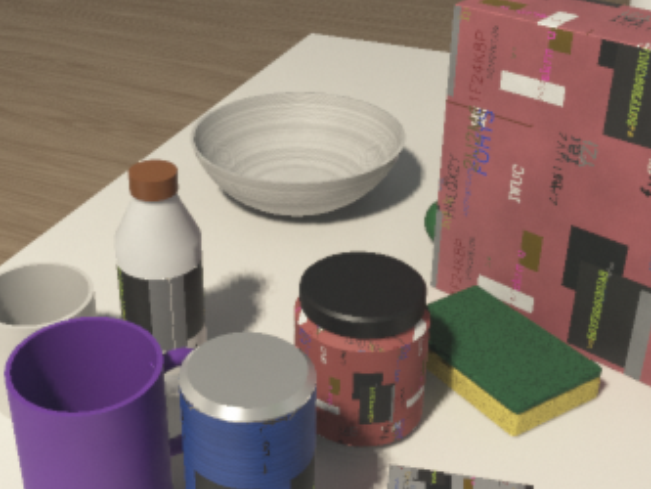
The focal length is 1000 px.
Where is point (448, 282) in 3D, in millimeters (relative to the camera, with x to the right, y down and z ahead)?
(87, 27, 749)

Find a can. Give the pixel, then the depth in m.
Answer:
[249,458], 0.464 m

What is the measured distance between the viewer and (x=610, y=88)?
60.6cm

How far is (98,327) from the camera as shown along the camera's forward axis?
0.54 m

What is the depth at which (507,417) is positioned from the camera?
62.2cm

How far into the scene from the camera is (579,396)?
646mm

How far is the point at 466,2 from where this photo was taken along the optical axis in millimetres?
651

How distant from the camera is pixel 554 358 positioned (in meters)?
0.65

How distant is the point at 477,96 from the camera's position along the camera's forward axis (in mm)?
667

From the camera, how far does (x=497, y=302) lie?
705mm

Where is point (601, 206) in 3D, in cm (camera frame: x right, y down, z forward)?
(16.5, -2.4, 64.2)
